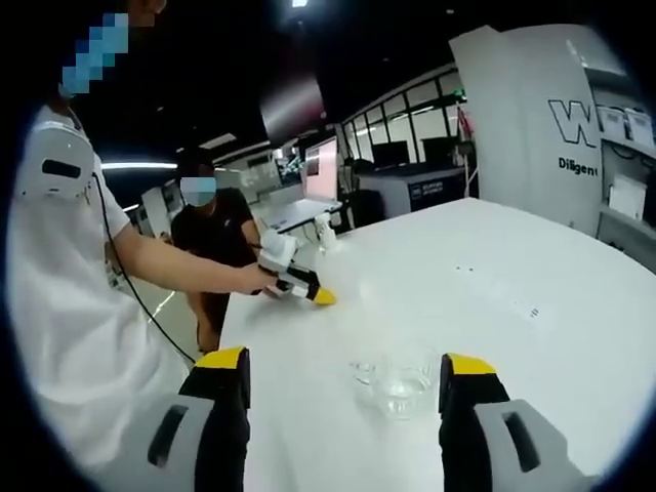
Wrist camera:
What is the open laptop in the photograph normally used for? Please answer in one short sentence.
A laptop is normally used for computing tasks such as writing, programming and browsing the internet.

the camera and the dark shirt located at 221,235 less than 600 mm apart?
no

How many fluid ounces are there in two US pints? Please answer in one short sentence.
There are 32 US fluid ounces in two US pints.

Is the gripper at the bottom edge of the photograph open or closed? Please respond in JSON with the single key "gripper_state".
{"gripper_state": "open"}

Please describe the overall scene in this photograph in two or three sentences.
The photograph shows an indoor workspace with a large white surface on which a clear, transparent object rests. On the left, a person in a white top holds a device with a yellow tip, while another person in dark clothing is visible behind. Monitors, shelving and a pale panel with dark lettering can be seen in the background.

